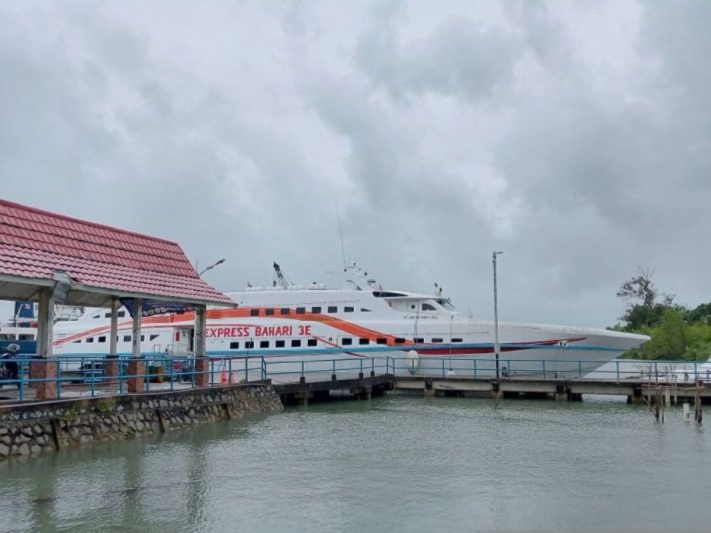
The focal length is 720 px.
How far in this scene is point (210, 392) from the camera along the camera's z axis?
61.6 feet

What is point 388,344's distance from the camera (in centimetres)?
3039

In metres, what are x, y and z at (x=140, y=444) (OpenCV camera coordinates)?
(-4.46, 3.69, 14.93)

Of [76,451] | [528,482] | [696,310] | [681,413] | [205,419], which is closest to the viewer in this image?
[528,482]

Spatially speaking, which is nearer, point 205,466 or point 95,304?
point 205,466

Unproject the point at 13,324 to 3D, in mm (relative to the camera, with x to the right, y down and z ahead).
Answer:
(-18564, 3133, 38988)

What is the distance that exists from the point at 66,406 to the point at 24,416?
1.05 metres

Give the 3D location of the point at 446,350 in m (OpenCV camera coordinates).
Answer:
(3.79, 3.50, 29.82)

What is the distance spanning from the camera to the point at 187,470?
12.4 meters

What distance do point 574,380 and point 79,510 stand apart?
1998 cm

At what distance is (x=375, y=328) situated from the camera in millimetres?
30627

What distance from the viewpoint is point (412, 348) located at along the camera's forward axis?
30.1 metres

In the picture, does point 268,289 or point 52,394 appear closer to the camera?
point 52,394

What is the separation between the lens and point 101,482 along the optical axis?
11217 millimetres

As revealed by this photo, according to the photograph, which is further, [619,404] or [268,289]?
[268,289]

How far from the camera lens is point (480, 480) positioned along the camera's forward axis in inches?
460

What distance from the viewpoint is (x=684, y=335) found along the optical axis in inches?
2269

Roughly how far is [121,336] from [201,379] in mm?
16791

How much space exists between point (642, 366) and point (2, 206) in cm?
2351

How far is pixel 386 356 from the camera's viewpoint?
3027cm

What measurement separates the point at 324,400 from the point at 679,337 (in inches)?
1626

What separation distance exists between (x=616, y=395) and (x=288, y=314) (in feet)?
45.7

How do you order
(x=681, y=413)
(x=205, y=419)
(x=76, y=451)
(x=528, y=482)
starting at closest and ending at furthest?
(x=528, y=482), (x=76, y=451), (x=205, y=419), (x=681, y=413)
